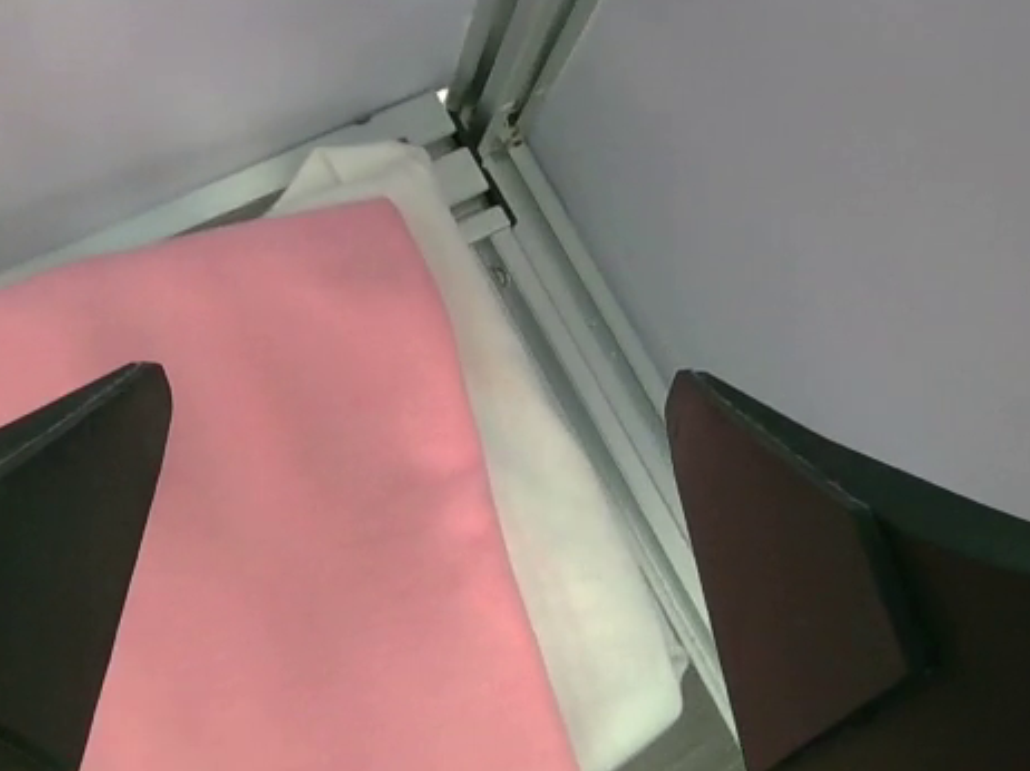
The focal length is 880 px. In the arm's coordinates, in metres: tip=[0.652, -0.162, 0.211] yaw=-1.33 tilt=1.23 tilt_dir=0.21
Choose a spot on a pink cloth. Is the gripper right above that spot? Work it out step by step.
Pink cloth: pixel (326, 662)
Where the gripper would land: (374, 491)
Offset right in the image: about -0.012 m
Offset up in the image: about -0.050 m
Image right, in the arm's axes = (cos(yaw), sin(yaw)) = (cos(-1.33), sin(-1.33)) = (0.238, -0.971)
Image up, in the arm's axes = (-sin(yaw), cos(yaw)) = (0.971, 0.238)
Move = offset right * image right + offset up * image up = -0.012 * (0.238, -0.971) + (-0.050) * (0.971, 0.238) = (-0.051, 0.000) m
Goal = tip + move = (0.652, -0.162) + (-0.051, 0.000) = (0.601, -0.162) m
Length of the move = sqrt((-0.051)^2 + 0.000^2) = 0.051 m
Lined up (within 0.02 m)? 0.051 >= 0.02, so no
